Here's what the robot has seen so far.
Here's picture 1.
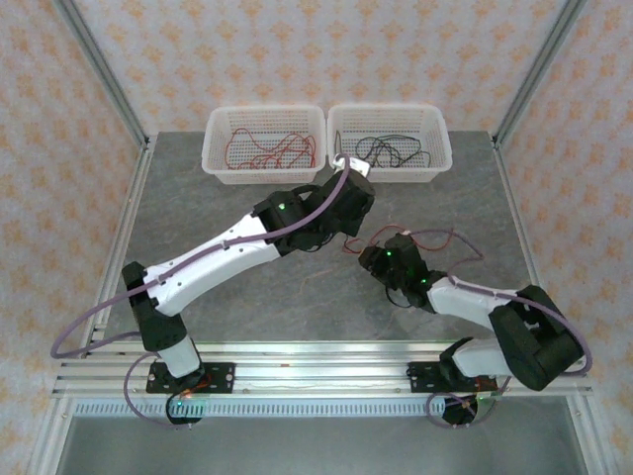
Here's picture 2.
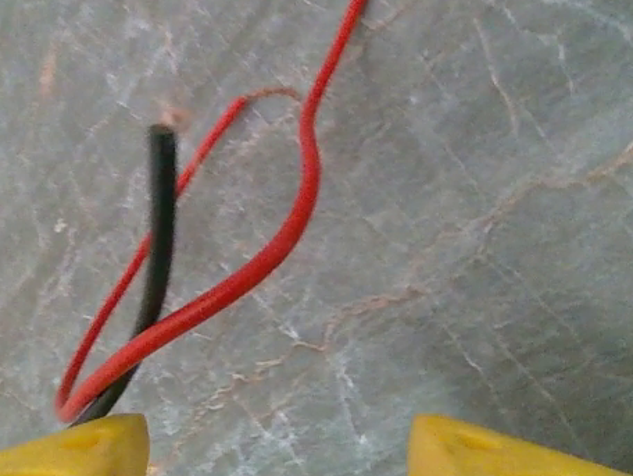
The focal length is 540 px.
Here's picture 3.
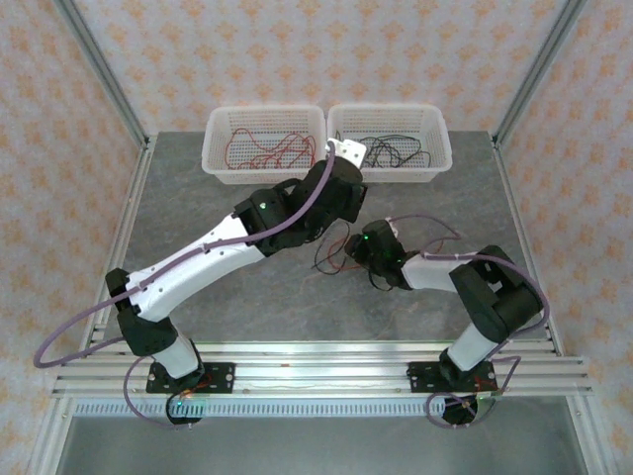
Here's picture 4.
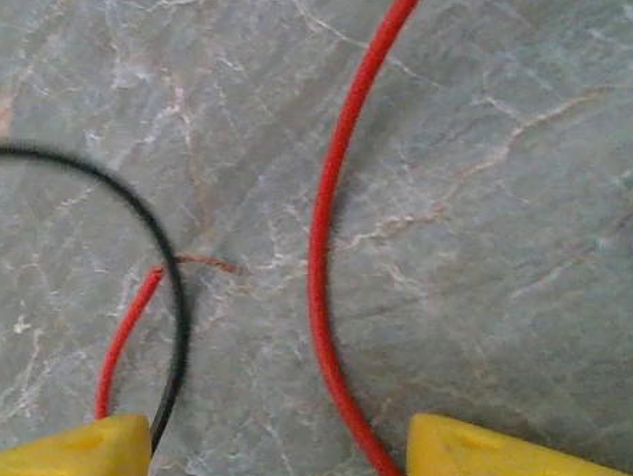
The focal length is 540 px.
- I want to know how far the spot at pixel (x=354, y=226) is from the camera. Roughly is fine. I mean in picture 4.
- 103mm
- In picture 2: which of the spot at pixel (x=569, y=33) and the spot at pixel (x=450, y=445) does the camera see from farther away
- The spot at pixel (x=569, y=33)
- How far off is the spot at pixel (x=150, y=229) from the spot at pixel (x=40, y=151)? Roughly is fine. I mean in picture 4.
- 59mm
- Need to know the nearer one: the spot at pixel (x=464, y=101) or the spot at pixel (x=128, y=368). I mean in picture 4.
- The spot at pixel (x=464, y=101)
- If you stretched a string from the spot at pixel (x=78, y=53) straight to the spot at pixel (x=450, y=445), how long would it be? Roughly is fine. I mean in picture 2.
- 203mm
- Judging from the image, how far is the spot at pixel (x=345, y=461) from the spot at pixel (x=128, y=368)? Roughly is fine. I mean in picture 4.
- 64mm
